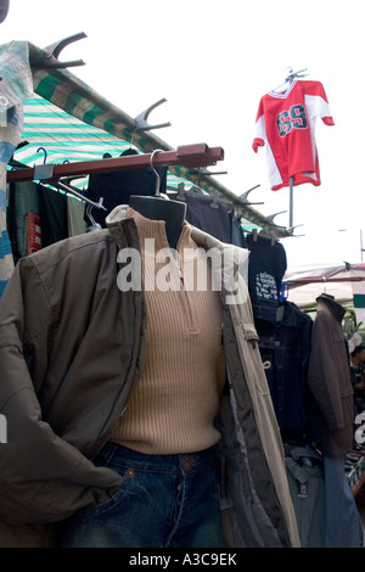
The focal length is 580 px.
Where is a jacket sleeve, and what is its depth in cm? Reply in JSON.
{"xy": [326, 373], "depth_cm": 267.8}
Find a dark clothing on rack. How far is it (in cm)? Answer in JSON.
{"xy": [331, 379], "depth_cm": 266.9}
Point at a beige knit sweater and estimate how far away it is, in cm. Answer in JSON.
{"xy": [175, 353], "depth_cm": 136.0}
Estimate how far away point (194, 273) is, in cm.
149.2
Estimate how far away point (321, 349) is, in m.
2.722
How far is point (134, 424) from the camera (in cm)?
129.7
